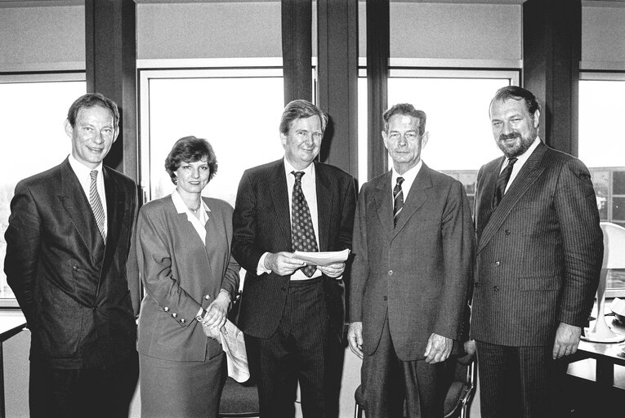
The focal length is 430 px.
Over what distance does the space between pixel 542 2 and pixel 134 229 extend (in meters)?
3.25

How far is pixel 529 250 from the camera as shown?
6.18 feet

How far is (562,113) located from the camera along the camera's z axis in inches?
115

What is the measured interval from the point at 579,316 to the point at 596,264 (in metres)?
0.23

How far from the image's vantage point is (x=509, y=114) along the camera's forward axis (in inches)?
79.2

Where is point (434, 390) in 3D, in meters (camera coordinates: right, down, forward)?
(0.54, 0.80, 1.91)

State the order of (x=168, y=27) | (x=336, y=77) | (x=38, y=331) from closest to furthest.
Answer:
1. (x=38, y=331)
2. (x=336, y=77)
3. (x=168, y=27)

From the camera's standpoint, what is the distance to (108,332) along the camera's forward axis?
6.24 feet

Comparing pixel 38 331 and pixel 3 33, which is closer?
pixel 38 331

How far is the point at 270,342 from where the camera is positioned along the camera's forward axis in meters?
2.07

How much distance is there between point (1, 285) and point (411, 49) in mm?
3859

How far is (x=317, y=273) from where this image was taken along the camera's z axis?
6.91 feet

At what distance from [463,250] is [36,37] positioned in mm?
3581

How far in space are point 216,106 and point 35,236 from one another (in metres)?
2.00

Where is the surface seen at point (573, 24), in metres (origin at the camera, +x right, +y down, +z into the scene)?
(1.80, -1.28, 2.98)

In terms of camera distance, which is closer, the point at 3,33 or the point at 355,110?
the point at 355,110

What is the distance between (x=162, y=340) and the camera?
6.84 feet

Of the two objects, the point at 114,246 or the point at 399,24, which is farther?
the point at 399,24

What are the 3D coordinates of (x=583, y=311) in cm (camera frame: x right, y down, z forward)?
(113, 43, 180)

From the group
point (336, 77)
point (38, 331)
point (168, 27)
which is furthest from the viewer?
point (168, 27)

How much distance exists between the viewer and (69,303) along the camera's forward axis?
71.9 inches

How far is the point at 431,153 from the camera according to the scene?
11.9ft

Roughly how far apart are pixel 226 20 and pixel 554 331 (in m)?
3.09
